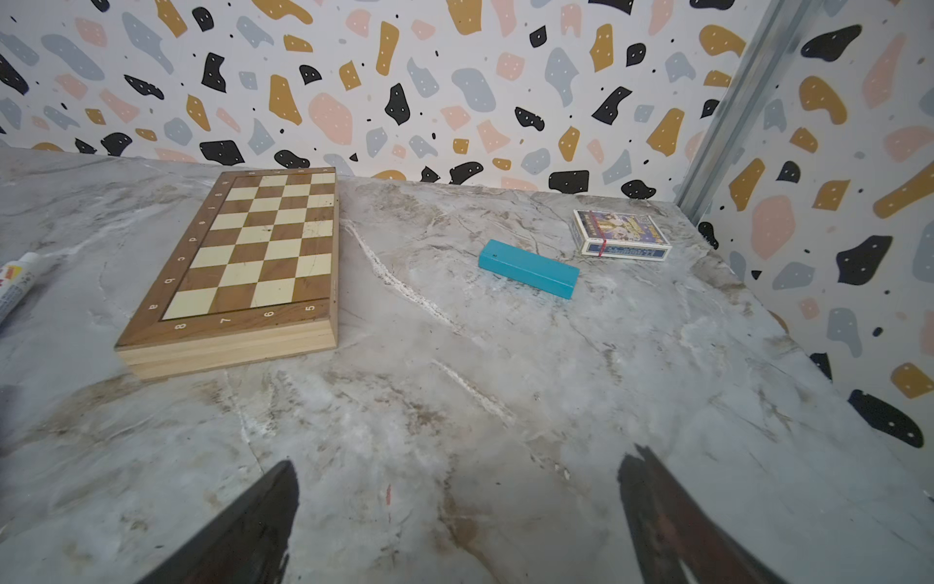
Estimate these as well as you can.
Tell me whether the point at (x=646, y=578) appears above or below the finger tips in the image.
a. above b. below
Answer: b. below
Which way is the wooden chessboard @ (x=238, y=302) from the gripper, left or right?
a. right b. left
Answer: b. left
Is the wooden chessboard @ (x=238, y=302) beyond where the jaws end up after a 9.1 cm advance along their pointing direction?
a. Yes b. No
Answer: a. Yes
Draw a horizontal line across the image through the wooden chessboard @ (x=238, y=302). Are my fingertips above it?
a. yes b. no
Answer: b. no
